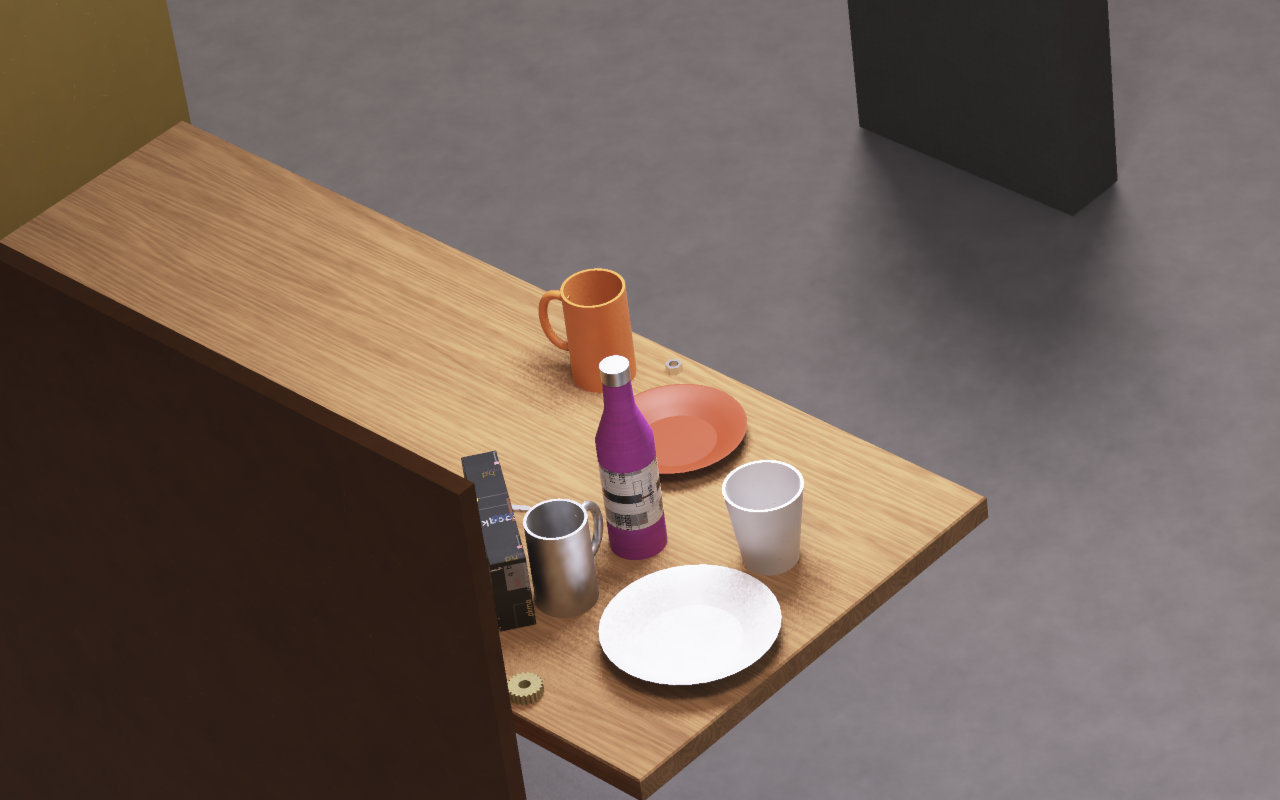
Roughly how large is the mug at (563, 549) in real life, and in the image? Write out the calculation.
Actual size: about 12.0 cm
Opposite edges: (563, 499), (563, 617)
Size in the image = 617 - 499 = 118 px
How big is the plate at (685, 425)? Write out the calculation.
Actual size: about 9.7 cm
Opposite edges: (654, 436), (740, 406)
Size in the image = sqrt((740 - 654)^2 + (436 - 406)^2) = 91 px
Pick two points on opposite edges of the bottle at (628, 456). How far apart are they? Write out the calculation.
Actual size: about 5.8 cm
Opposite edges: (598, 461), (655, 453)
Size in the image = sqrt((655 - 598)^2 + (461 - 453)^2) = 58 px
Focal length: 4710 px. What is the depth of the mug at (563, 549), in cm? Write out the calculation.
Depth = focal length * actual size / size in the image = 4710 * 12.0 / 118 = 479.0 cm
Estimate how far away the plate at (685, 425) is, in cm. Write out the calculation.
Depth = focal length * actual size / size in the image = 4710 * 9.7 / 91 = 502.1 cm
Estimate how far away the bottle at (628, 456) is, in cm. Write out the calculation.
Depth = focal length * actual size / size in the image = 4710 * 5.8 / 58 = 471.0 cm
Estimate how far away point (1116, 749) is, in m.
5.889
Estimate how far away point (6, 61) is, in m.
5.328
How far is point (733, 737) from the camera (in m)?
5.983
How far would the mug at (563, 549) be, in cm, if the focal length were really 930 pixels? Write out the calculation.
Depth = focal length * actual size / size in the image = 930 * 12.0 / 118 = 94.6 cm
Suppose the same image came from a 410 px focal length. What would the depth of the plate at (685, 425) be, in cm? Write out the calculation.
Depth = focal length * actual size / size in the image = 410 * 9.7 / 91 = 43.7 cm
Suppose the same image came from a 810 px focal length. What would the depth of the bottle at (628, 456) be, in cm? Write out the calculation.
Depth = focal length * actual size / size in the image = 810 * 5.8 / 58 = 81.0 cm
